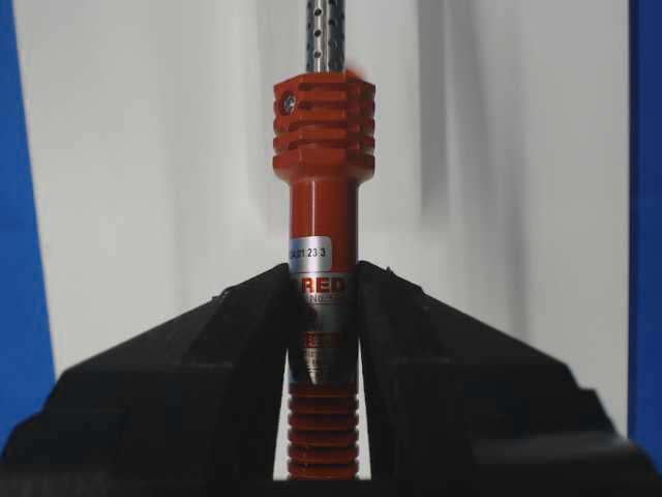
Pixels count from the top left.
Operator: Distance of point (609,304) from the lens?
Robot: about 26.8 cm
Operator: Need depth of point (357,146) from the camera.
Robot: about 15.4 cm
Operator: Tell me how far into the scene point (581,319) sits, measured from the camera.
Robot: about 26.8 cm
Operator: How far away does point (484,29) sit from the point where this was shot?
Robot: about 25.4 cm
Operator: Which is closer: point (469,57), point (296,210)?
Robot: point (296,210)
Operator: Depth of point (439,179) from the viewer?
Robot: about 25.8 cm
